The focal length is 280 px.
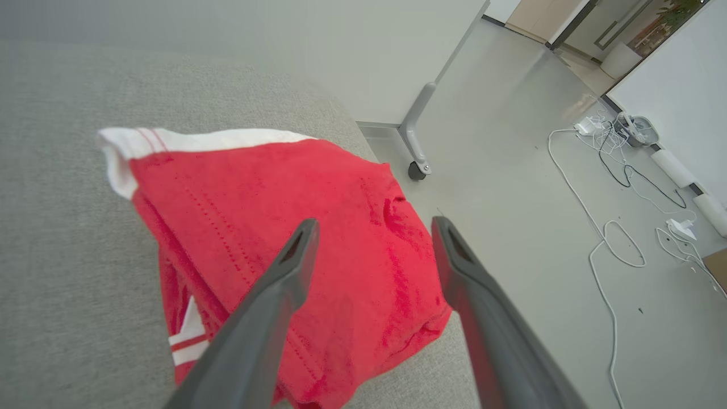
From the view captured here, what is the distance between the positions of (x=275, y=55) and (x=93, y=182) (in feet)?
1.722

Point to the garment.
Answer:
(255, 187)

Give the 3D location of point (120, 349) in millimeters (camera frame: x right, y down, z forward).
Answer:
(-126, 76, 141)

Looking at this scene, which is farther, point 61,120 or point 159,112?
point 159,112

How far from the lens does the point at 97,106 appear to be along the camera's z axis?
0.210 metres

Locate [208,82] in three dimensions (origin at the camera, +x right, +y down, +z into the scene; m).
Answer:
(-0.155, -0.121, 0.278)

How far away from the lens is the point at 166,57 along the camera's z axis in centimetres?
27.7

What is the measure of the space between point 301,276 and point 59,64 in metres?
0.302

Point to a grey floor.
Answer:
(511, 216)

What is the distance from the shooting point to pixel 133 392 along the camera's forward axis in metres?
0.134

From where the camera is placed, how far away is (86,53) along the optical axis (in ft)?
0.779

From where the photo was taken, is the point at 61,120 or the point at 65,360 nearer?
the point at 65,360

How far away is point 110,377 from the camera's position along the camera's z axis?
133 millimetres

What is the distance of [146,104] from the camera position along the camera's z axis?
0.229 m

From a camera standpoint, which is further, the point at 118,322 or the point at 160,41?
the point at 160,41

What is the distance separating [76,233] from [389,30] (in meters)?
0.697

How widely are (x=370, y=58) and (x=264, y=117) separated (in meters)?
0.523

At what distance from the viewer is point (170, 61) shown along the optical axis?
0.274m

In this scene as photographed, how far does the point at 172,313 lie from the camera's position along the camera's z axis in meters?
0.152

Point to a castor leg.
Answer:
[414, 144]
